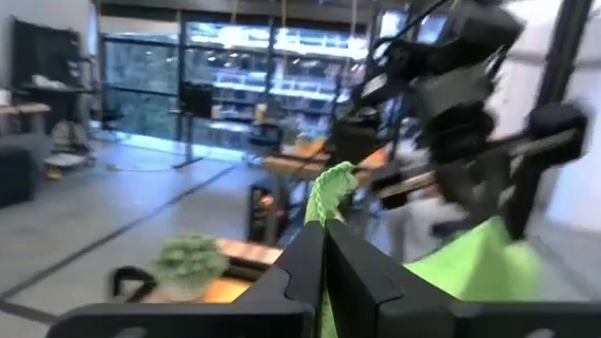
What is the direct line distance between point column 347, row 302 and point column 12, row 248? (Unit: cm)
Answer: ~293.8 cm
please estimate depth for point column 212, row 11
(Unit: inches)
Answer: Point column 212, row 11 sits about 172.7 in away.
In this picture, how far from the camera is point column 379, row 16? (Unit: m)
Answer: The camera is 3.798 m from point column 379, row 16.
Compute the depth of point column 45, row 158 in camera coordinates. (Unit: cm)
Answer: 345.7 cm, roughly.
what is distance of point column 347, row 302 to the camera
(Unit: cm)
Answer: Somewhere near 7.8 cm.
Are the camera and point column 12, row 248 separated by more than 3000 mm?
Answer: no
